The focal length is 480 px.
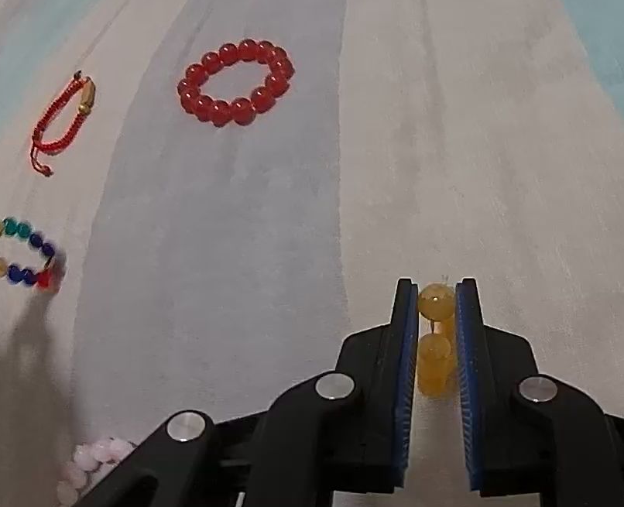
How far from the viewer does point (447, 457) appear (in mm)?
155

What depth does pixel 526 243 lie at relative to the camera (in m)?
0.18

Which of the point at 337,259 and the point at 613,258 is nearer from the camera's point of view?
the point at 613,258

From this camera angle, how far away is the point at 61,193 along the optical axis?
0.28 m

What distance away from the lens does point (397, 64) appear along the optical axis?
0.25 m

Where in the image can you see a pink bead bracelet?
[92, 460]

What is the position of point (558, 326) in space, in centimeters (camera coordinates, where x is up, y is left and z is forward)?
(-3.0, -9.1, 16.2)

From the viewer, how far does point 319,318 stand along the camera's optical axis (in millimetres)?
194

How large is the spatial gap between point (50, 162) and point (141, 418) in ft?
0.63

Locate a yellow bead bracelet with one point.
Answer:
(434,317)

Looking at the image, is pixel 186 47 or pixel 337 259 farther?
pixel 186 47

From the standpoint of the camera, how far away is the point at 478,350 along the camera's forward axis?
0.09 metres

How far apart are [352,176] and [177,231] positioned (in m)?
0.09

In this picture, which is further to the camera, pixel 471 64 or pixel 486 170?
pixel 471 64

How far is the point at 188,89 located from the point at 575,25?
245 mm

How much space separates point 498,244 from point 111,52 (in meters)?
0.34

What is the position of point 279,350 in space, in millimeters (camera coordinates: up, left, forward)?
(-39, 14, 193)

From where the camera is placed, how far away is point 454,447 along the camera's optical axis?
6.16 inches

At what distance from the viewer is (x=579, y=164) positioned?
0.617ft
